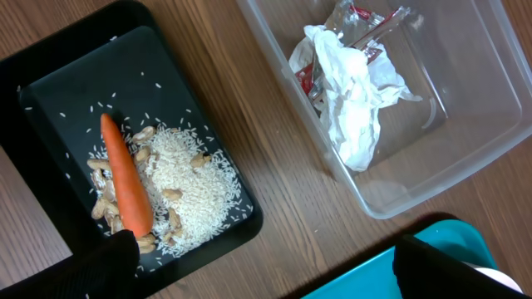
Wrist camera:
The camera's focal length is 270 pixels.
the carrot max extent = 14 cm
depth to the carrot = 28 cm
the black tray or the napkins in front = The napkins
